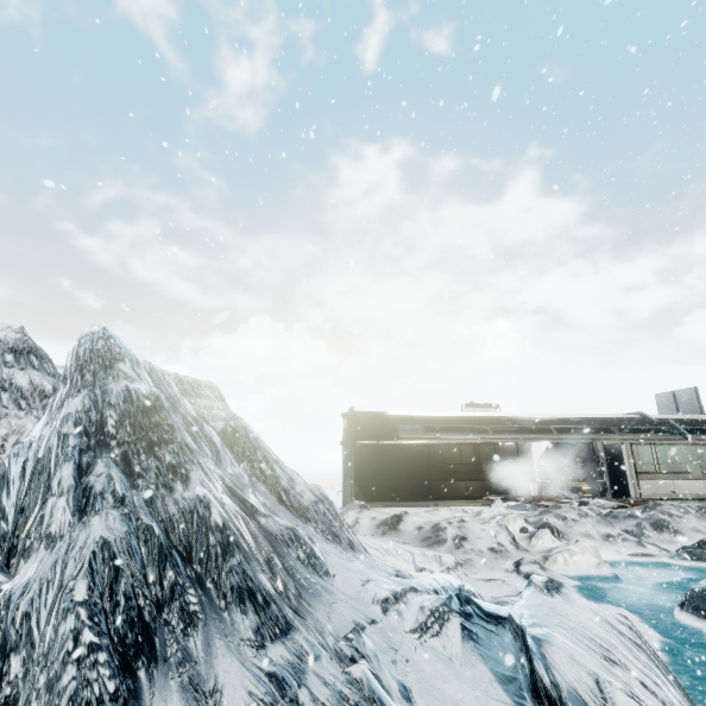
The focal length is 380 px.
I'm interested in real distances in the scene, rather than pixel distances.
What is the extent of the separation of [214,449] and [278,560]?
273 centimetres

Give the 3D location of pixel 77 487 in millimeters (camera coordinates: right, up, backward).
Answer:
(-3235, -1593, -4526)

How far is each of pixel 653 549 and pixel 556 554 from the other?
14.4ft

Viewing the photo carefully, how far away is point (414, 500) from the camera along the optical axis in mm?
17839

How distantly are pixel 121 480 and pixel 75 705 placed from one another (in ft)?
6.98

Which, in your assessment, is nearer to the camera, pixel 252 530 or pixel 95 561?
pixel 95 561

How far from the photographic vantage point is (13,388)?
273 inches

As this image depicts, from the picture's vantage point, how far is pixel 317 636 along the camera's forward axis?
161 inches

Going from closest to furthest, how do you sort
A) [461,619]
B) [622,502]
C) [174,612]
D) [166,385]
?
1. [174,612]
2. [461,619]
3. [166,385]
4. [622,502]

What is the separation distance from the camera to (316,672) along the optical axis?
355 centimetres

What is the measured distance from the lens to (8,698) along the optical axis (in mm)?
3094

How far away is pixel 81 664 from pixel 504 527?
12579 millimetres

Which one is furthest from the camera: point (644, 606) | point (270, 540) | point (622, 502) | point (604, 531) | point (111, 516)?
point (622, 502)

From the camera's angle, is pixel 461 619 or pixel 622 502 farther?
pixel 622 502

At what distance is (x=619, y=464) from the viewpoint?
1953 centimetres

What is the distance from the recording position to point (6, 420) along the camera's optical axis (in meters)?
6.55

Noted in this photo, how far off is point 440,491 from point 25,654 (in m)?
17.0

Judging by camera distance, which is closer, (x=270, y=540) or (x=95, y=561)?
(x=95, y=561)

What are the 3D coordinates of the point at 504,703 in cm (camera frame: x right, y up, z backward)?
(155, -360, -394)

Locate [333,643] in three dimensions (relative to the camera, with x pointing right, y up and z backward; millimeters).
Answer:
(-209, -3116, -4117)

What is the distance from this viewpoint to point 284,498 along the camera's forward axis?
7.60m

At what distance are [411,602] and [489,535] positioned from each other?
844 cm

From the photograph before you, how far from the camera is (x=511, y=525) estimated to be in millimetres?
13386
